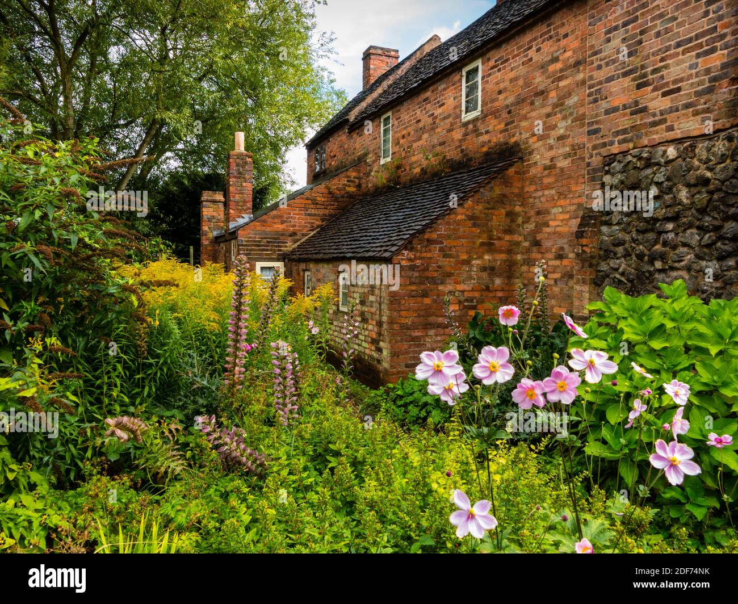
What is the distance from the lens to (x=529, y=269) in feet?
27.4

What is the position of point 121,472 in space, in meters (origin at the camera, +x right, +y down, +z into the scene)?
(-2.10, 1.45, 4.01)

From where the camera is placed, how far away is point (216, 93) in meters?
18.0

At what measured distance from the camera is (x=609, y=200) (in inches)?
265

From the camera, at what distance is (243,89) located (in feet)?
66.0

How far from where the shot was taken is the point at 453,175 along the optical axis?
397 inches

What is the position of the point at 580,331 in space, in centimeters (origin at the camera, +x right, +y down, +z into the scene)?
(105, 15, 234)

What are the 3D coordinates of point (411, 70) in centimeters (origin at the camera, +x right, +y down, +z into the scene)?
(136, -743, 1519)

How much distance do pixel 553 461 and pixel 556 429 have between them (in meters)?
2.62

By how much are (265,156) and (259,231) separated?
10024mm

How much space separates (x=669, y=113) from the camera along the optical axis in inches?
234

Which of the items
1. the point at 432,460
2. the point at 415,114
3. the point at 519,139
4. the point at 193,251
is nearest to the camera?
the point at 432,460

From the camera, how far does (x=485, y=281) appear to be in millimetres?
8398

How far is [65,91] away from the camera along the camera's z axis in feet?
53.3

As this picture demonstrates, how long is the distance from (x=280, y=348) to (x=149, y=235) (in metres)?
19.3

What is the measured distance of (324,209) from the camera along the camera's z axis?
48.4ft

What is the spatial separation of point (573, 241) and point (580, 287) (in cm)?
75

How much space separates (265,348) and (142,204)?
56.3 ft

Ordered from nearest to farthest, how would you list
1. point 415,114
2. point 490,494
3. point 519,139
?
1. point 490,494
2. point 519,139
3. point 415,114

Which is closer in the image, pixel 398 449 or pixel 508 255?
pixel 398 449

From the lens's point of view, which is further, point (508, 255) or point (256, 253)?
point (256, 253)

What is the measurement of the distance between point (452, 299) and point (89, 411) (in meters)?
5.65
